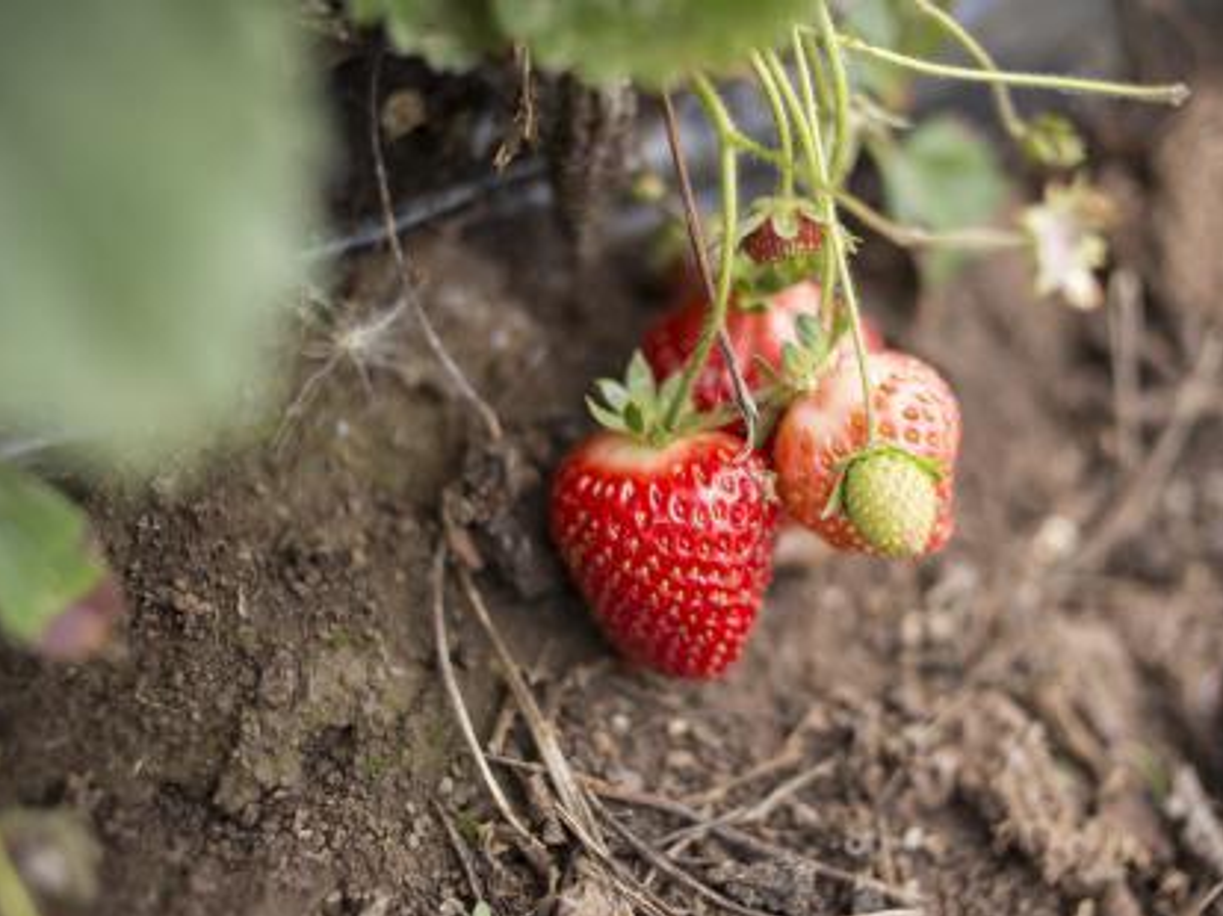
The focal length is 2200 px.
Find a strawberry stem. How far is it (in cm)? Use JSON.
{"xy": [831, 223], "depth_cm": 33.1}
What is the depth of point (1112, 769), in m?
0.389
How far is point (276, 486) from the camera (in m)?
0.347
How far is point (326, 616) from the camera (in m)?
0.340
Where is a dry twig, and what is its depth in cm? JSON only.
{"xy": [406, 273], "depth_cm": 36.4}
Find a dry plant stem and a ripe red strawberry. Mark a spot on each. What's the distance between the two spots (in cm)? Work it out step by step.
Dry plant stem: at (731, 834), depth ~ 35.0 cm
Ripe red strawberry: at (669, 545), depth ~ 34.4 cm
Difference in the image plane ~ 4.7 cm
Depth difference = 35.0 - 34.4 = 0.6 cm
Straight-line distance = sqrt(difference in the image plane**2 + depth difference**2) = sqrt(4.7**2 + 0.6**2) = 4.7 cm
